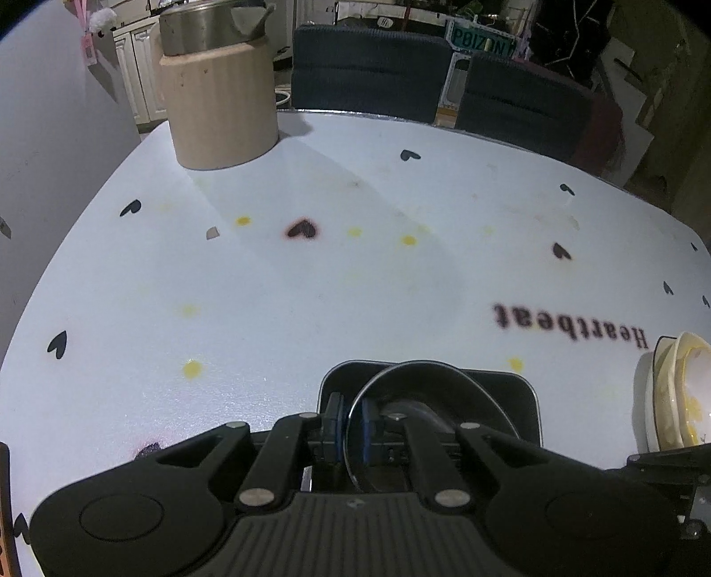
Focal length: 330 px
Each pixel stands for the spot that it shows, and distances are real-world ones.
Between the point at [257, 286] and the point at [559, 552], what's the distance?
26.6 cm

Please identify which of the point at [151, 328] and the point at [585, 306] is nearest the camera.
the point at [151, 328]

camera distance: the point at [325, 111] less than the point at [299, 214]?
no

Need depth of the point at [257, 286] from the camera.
26.7 cm

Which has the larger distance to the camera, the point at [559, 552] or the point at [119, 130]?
the point at [119, 130]

